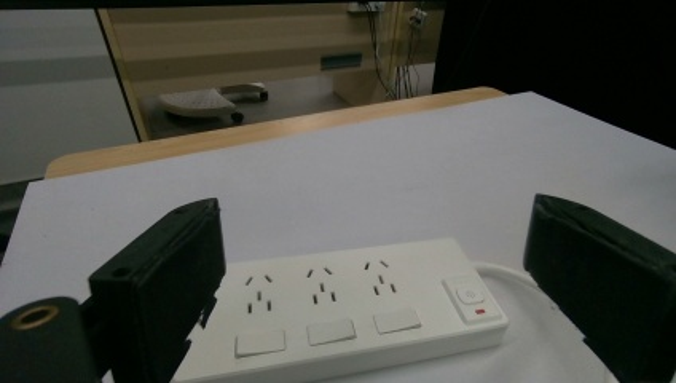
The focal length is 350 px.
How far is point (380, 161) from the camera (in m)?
0.435
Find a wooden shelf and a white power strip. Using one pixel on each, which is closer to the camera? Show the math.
Wooden shelf: pixel (341, 63), depth ≈ 158.4 cm
White power strip: pixel (351, 307), depth ≈ 23.4 cm
Depths: 23.4 < 158.4
Closer: white power strip
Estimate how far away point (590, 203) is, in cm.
38.6
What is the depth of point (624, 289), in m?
0.066
